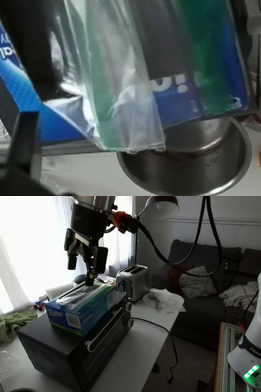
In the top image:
Comparing how far pixel column 228, row 16 and the metal pot at column 192, row 166 are from the camera, the nearer is pixel column 228, row 16.
The Euclidean distance from the metal pot at column 192, row 166 to pixel column 233, row 44 measures 38.2 cm.
Pixel column 84, row 20 has a depth from the camera of 20.1 cm.
Measured from the camera, pixel column 130, row 188 is 68.5 cm away.
